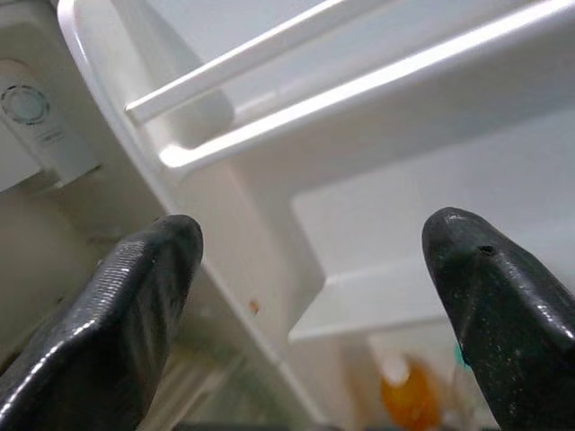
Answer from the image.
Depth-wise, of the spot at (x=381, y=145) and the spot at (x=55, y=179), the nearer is the spot at (x=381, y=145).
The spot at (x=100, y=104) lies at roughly 25.4 centimetres from the camera.
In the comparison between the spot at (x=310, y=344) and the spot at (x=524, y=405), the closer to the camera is the spot at (x=524, y=405).
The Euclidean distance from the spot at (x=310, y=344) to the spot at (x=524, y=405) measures 35.8 centimetres.
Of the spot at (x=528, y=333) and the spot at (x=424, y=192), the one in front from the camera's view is the spot at (x=528, y=333).
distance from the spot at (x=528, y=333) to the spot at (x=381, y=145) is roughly 26.5 centimetres
